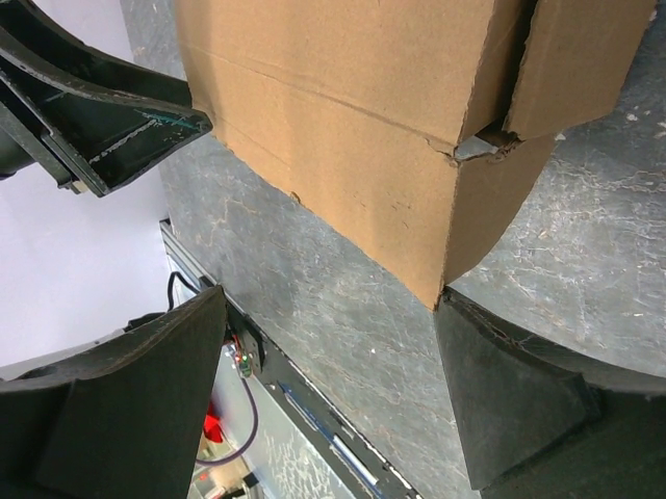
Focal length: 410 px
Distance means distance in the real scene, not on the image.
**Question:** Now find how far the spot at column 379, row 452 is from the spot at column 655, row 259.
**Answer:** Around 324 mm, point to point.

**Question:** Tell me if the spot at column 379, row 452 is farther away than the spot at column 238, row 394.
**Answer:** no

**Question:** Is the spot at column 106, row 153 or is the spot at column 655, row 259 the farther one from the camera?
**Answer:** The spot at column 106, row 153 lies farther out.

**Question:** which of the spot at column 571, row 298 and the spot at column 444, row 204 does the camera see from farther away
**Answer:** the spot at column 571, row 298

